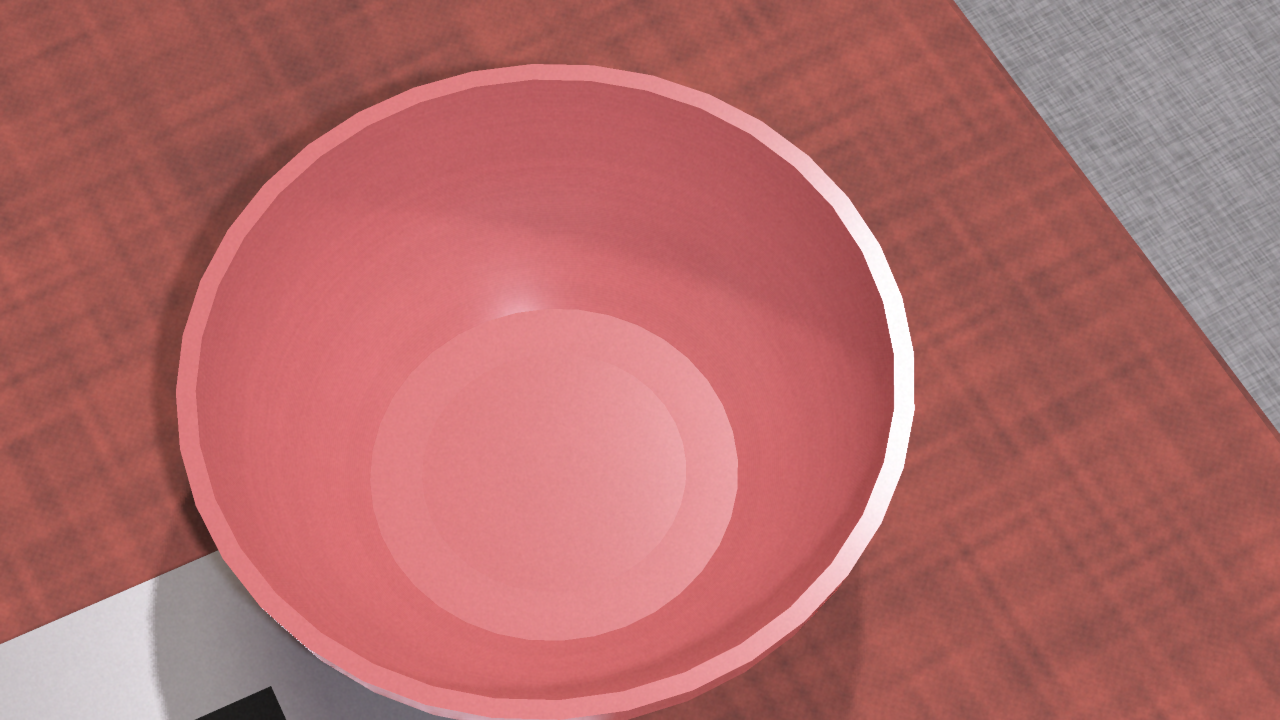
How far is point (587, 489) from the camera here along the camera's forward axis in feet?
1.543

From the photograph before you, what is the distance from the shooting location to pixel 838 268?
18.09 inches

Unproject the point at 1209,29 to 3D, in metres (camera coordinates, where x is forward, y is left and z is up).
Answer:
(1.301, -0.255, 0.148)

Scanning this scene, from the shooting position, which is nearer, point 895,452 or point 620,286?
point 895,452

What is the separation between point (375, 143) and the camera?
46.7cm

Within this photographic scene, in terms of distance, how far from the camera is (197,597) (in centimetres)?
46.7

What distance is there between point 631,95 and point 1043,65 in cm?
85.1

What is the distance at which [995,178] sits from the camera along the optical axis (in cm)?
50.5

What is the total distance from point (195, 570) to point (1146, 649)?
153 millimetres

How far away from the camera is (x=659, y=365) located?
481 millimetres

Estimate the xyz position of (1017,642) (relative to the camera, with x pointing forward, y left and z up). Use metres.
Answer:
(0.464, -0.060, -0.045)

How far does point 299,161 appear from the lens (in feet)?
1.509

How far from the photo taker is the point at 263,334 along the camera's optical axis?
46.3cm

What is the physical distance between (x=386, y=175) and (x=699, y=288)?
0.055 meters

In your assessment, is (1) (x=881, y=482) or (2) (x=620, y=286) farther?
(2) (x=620, y=286)

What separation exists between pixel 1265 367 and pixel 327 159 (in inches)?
32.37
